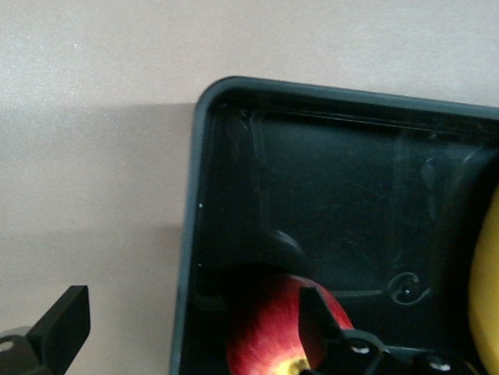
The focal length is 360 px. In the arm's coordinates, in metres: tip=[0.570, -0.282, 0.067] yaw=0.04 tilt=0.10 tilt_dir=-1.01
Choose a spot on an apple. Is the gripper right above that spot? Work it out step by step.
Apple: at (264, 345)
Spot straight below the gripper: (195, 246)
Offset right in the picture ≈ 0.035 m
Offset up in the picture ≈ -0.028 m
Picture right, in the arm's axes = (cos(yaw), sin(yaw)) = (cos(0.04), sin(0.04)) = (0.999, 0.040)
Picture up, in the arm's axes = (-sin(yaw), cos(yaw)) = (-0.040, 0.999)
Move = offset right × picture right + offset up × picture up = 0.035 × (0.999, 0.040) + (-0.028) × (-0.040, 0.999) = (0.036, -0.027) m
Goal = tip + move = (0.570, -0.282) + (0.036, -0.027) = (0.606, -0.309) m
Distance to move = √(0.036² + (-0.027)²) = 0.045 m
Lined up (within 0.02 m)? 0.045 ≥ 0.02, so no
